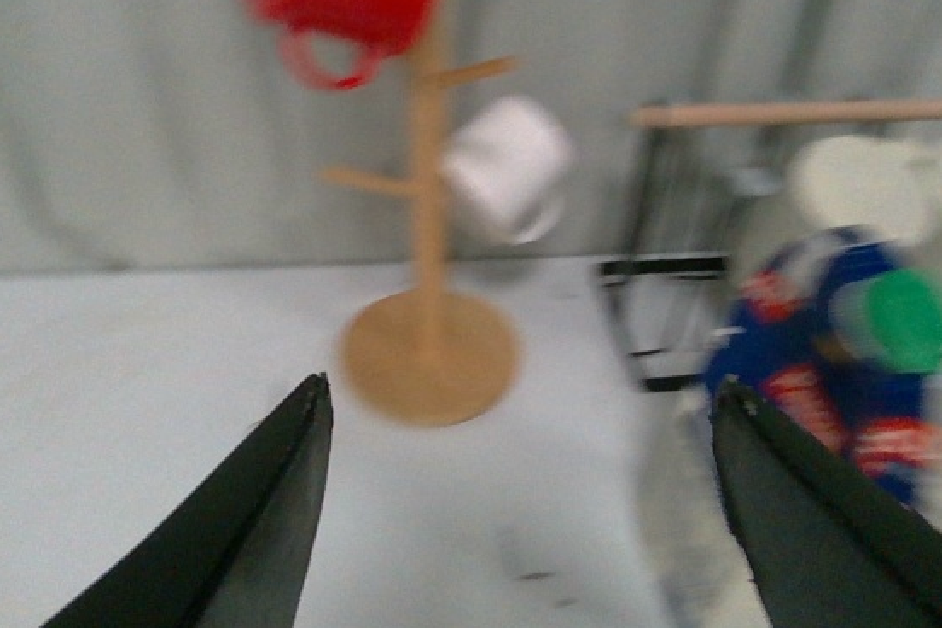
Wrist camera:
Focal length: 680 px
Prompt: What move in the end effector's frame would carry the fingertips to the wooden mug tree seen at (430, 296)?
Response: It's 1.9 cm to the left, 18.4 cm down and 28.6 cm forward.

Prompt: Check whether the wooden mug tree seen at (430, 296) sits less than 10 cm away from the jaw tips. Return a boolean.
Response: false

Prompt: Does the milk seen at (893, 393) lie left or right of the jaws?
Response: That's right.

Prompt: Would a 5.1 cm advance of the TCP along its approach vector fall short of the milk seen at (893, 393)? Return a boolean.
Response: true

